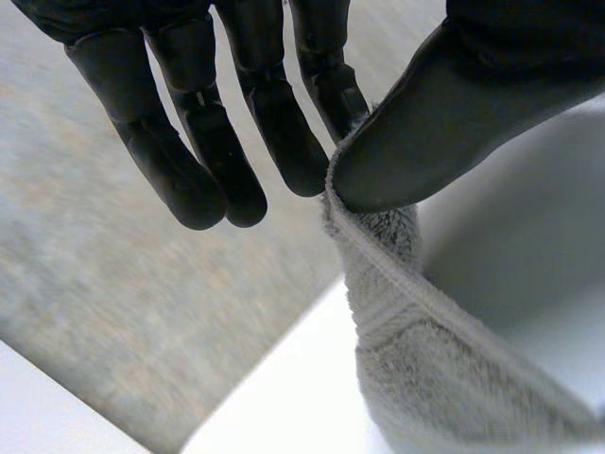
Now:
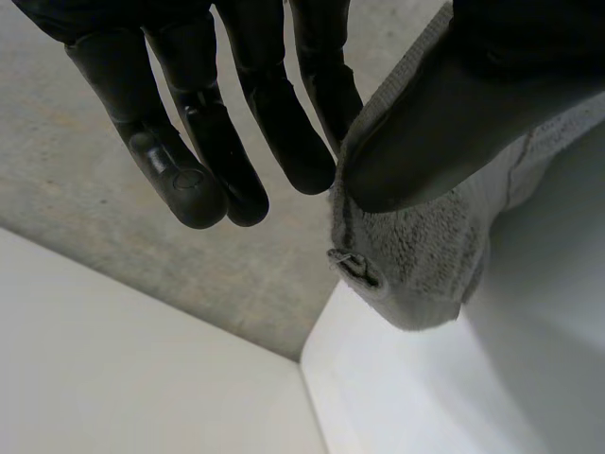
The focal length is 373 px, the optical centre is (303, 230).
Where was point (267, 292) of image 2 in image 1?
[159, 362]
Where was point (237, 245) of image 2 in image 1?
[137, 292]
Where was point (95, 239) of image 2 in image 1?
out of view
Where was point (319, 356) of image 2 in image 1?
out of view
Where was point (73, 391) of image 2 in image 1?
out of view
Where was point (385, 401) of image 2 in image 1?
out of view
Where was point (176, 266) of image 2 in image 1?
[45, 298]
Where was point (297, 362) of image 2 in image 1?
out of view
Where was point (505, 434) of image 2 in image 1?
out of view
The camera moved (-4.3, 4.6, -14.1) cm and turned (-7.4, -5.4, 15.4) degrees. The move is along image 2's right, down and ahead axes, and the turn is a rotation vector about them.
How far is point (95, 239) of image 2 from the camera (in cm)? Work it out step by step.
Same point in image 1: out of view, so can't triangulate
Depth ≈ 67.4 cm
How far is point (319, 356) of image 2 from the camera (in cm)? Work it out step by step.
Same point in image 1: out of view, so can't triangulate
Depth ≈ 67.0 cm
